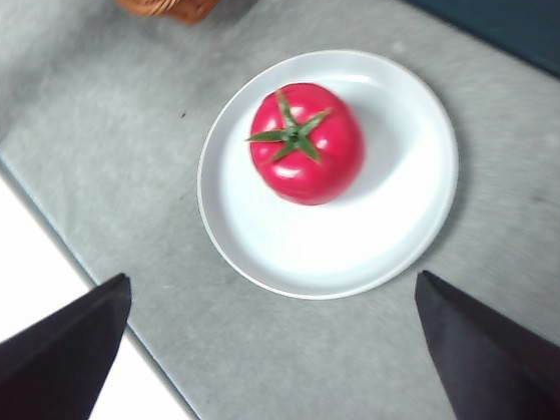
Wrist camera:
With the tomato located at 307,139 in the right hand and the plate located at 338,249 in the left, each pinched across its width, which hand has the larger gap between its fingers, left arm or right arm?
left arm
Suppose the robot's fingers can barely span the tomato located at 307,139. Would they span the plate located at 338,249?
no
